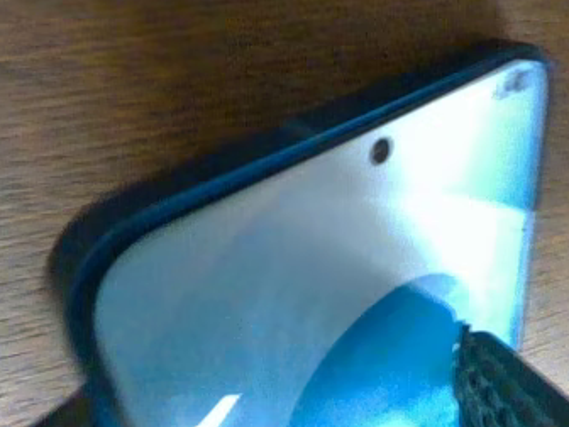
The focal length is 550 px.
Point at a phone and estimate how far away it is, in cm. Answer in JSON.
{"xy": [275, 278], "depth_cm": 7.9}
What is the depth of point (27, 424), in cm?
9.4
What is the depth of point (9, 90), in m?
0.071
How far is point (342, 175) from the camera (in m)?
0.078
